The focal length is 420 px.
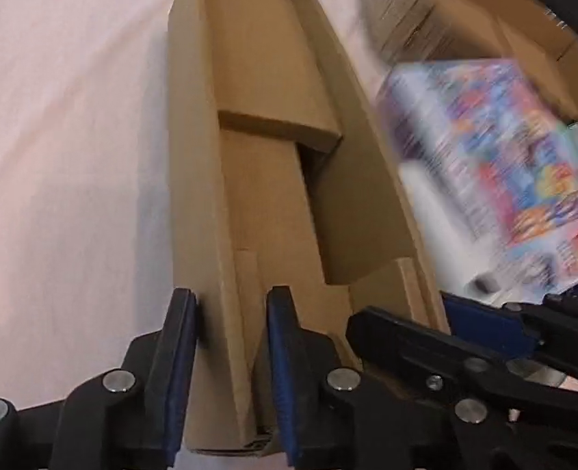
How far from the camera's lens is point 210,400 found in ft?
0.353

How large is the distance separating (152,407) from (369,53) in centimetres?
36.4

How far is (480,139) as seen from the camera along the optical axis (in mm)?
263

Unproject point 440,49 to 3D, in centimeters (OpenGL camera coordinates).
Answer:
(13.8, 15.6, -32.6)

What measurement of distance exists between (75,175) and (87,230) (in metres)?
0.032

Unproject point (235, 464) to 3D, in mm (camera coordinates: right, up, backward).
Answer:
(-20, -104, -168)

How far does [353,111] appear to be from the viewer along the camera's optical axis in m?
0.194

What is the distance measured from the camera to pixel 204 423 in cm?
11.1

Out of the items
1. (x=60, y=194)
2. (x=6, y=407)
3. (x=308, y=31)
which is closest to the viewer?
(x=6, y=407)

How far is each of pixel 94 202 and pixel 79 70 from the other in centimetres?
9.6

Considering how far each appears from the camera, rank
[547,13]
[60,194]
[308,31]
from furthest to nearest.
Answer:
[547,13] → [308,31] → [60,194]

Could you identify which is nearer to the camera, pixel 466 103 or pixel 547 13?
pixel 466 103

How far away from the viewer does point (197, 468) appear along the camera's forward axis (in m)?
0.160

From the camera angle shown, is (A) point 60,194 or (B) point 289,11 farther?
(B) point 289,11

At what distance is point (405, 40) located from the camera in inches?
13.04

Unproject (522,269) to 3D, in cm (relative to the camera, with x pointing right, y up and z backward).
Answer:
(14.5, -2.5, -23.1)

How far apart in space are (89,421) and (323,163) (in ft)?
0.561

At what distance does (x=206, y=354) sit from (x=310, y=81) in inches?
6.22

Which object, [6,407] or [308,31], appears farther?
[308,31]

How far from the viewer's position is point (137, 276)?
187 mm

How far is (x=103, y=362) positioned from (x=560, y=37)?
79.3cm

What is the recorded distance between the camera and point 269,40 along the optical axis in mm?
224

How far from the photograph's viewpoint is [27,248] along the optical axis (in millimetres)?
167
